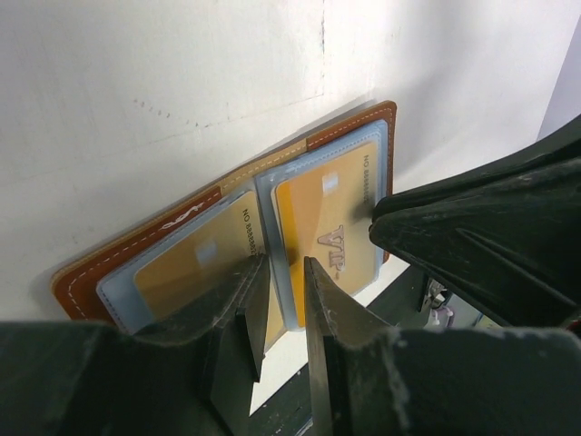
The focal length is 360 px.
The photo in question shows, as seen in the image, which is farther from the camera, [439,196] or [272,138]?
[439,196]

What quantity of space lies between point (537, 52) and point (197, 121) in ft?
1.326

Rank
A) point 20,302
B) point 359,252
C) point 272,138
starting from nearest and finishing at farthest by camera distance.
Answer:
point 20,302, point 272,138, point 359,252

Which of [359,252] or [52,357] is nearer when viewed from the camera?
[52,357]

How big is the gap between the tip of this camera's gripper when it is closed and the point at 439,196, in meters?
0.077

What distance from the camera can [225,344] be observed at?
0.073 meters

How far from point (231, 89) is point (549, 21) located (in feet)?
1.303

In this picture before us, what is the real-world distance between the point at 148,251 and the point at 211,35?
0.225 ft

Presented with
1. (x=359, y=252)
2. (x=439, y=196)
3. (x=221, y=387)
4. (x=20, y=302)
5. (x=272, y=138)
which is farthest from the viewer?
(x=359, y=252)

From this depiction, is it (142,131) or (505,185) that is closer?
(142,131)

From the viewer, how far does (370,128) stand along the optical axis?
6.55 inches

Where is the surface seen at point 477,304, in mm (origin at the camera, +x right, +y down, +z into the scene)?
(79, 36, 151)

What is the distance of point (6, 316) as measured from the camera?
0.092 meters

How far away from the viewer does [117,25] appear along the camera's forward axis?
87 mm

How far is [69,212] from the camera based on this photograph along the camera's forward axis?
95 mm

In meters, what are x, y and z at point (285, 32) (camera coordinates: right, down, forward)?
(-0.003, -0.067, 0.125)

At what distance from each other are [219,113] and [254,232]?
0.159 ft

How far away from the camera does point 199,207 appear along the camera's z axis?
12.2 centimetres

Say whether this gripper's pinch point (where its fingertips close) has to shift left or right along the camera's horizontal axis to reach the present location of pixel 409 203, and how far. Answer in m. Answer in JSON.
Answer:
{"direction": "right", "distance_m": 0.059}

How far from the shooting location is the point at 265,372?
0.199 metres

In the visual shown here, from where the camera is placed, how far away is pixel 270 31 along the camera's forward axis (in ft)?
0.394

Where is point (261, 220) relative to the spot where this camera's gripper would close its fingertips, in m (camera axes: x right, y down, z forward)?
(-0.009, -0.017, -0.005)

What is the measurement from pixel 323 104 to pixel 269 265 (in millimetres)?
73

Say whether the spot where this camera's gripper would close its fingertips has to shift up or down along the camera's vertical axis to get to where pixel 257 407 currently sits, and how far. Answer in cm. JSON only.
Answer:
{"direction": "down", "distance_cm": 9.3}

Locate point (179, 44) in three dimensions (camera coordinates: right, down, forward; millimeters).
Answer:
(-32, -50, 99)

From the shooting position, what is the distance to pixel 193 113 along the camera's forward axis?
111mm

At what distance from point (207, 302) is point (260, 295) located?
38mm
